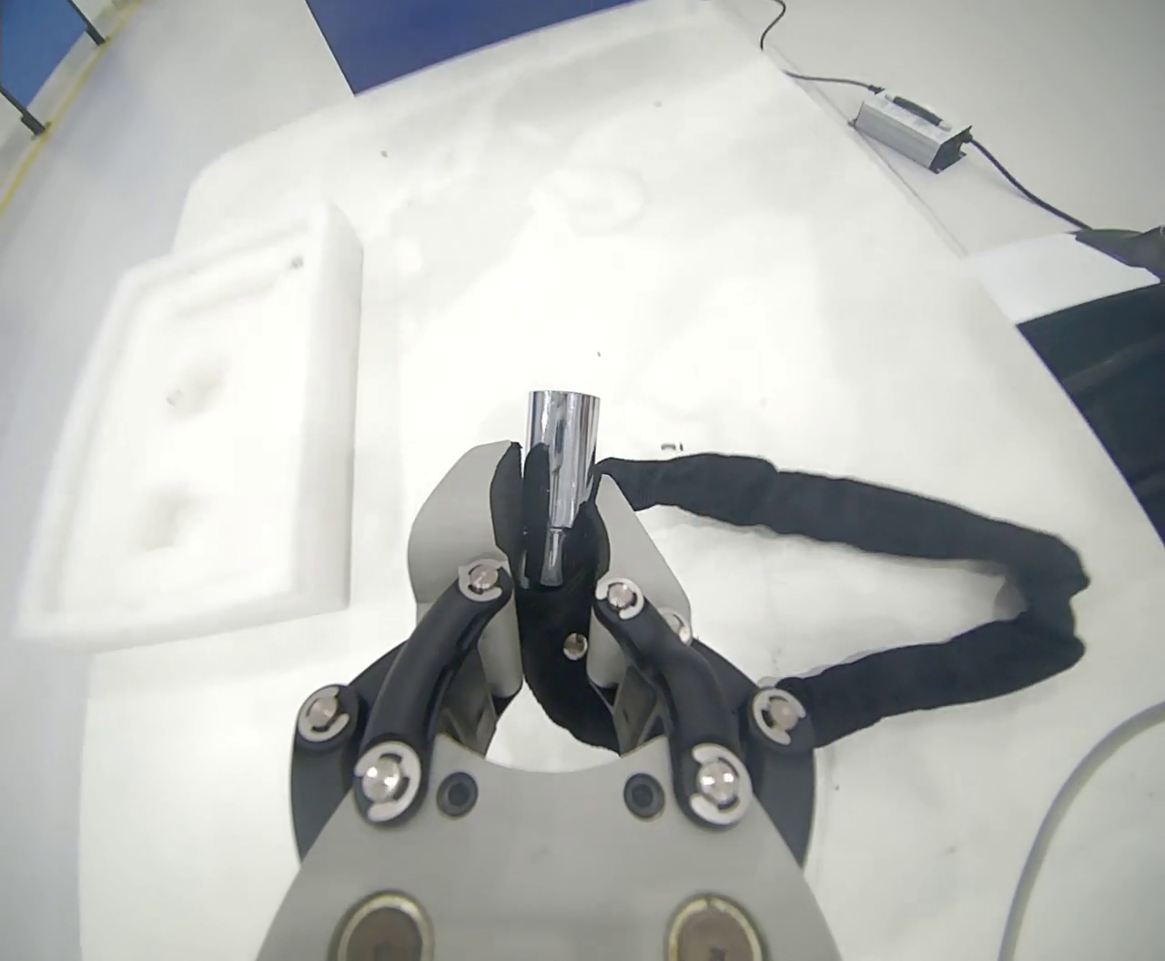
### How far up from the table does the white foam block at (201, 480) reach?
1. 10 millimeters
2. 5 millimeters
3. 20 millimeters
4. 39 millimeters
4

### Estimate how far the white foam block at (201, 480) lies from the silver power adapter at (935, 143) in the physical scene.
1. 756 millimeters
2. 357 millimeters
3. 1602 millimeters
3

